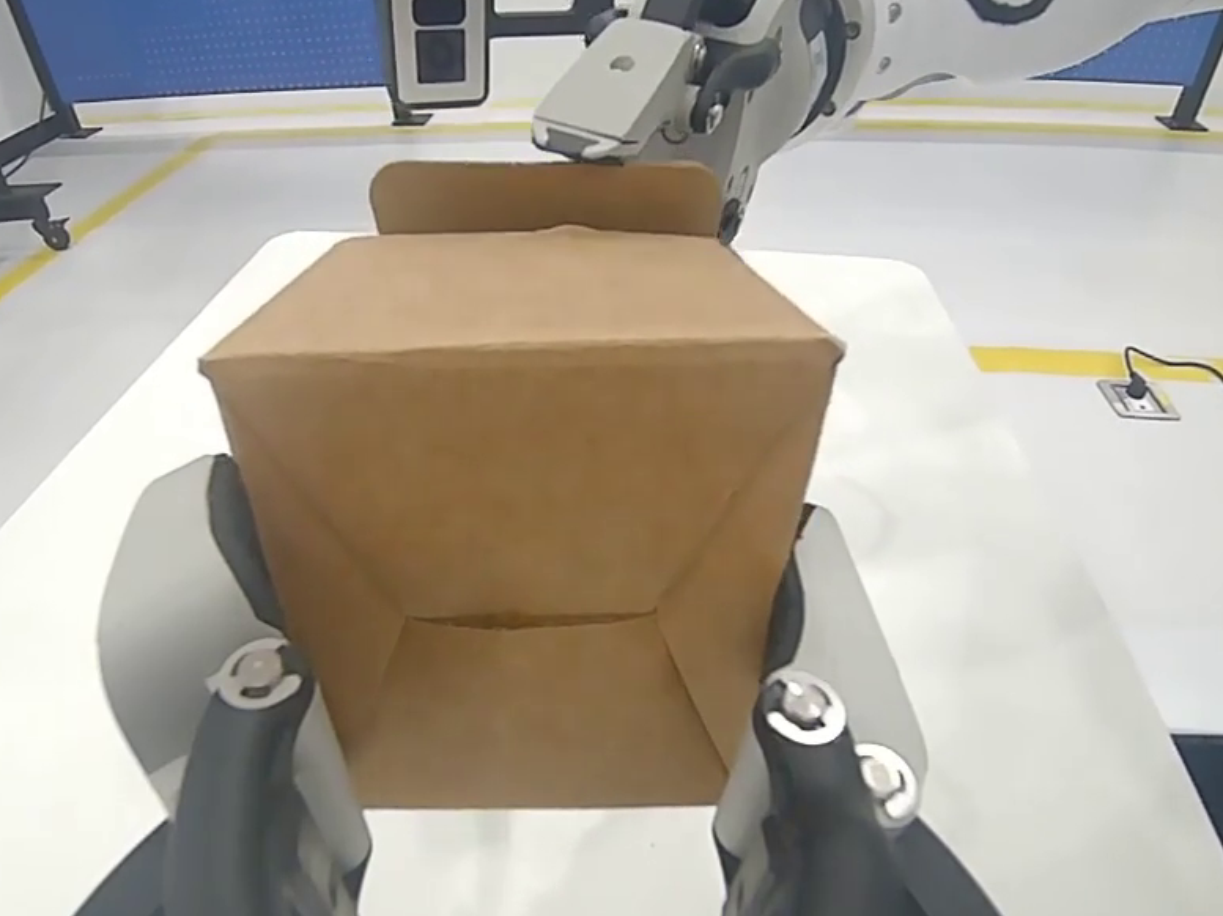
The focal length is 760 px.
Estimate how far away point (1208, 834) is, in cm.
28.0
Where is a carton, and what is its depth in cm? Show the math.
Pixel: (518, 433)
Edge pixels: (257, 520), (798, 513)
Size in the image = √((798 − 257)² + (520 − 513)²) = 541 px
Physical size ≈ 7.7 cm
Depth = focal length × physical size / size in the image = 760 × 7.7 / 541 = 10.8 cm
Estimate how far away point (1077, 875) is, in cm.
27.0
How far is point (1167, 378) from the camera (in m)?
1.517
